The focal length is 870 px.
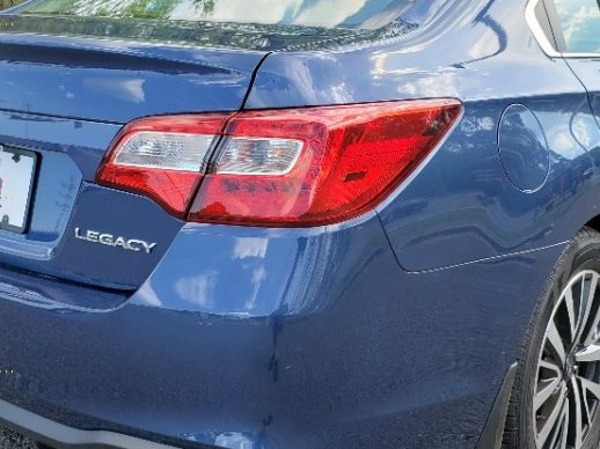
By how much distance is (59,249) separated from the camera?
174 cm

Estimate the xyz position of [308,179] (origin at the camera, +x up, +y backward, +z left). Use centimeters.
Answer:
(8, -157, -2)

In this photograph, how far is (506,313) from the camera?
75.6 inches

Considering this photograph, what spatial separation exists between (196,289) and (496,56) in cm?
90

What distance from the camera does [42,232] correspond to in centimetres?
177

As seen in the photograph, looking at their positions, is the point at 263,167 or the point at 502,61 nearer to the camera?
the point at 263,167

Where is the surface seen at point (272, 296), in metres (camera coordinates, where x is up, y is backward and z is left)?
(-0.13, -1.54, 0.05)

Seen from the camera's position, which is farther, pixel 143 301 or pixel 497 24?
pixel 497 24

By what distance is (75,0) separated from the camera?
8.54 ft

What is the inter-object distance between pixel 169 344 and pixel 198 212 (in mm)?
246

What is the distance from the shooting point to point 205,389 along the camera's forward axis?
1.59m

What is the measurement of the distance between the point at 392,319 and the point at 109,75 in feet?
2.39

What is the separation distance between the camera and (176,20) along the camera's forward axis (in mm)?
2119

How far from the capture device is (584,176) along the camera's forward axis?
6.87ft

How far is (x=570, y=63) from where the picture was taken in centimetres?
221

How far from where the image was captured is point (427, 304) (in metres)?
1.73

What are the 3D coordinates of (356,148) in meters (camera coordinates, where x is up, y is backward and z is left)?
(0.14, -1.61, -0.10)

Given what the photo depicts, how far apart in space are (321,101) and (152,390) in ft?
2.04

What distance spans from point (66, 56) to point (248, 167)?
0.49 meters

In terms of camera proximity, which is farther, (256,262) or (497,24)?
(497,24)

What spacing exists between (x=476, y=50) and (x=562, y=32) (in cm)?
45
